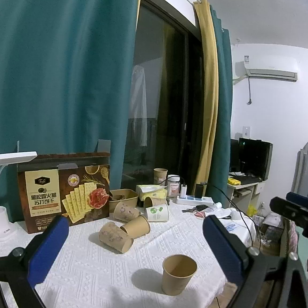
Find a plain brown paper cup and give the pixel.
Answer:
(178,274)

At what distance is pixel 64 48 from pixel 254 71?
2.323m

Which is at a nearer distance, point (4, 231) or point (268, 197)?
point (4, 231)

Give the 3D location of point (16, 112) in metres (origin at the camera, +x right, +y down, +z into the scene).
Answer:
(-0.452, -0.154, 0.395)

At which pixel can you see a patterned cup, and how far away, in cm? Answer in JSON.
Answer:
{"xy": [115, 237], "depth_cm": 39.9}

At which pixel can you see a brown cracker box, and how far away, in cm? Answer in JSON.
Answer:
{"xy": [64, 192], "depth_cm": 46.3}

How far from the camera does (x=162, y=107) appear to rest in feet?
4.927

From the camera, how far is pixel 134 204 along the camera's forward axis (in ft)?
2.310

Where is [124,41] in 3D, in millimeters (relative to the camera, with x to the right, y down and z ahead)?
(-107, -482, 572)

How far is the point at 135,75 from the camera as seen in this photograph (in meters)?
1.337

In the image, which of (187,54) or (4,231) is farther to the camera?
(187,54)

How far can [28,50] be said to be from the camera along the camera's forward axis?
0.365 meters

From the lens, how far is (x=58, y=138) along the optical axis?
543 millimetres

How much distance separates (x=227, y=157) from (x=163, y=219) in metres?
0.862

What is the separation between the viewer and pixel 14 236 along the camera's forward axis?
330mm

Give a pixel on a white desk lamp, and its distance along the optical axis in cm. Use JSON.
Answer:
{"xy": [0, 222], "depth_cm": 31.3}

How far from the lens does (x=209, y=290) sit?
27.2 cm

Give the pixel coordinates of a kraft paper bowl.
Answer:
(123, 197)

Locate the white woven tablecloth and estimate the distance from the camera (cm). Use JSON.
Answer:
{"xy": [97, 289], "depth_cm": 25.3}

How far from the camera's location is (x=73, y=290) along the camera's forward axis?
229mm

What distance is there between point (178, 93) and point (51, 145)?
3.814ft

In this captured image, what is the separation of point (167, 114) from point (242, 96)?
1396 mm

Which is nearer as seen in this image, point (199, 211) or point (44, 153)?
point (44, 153)
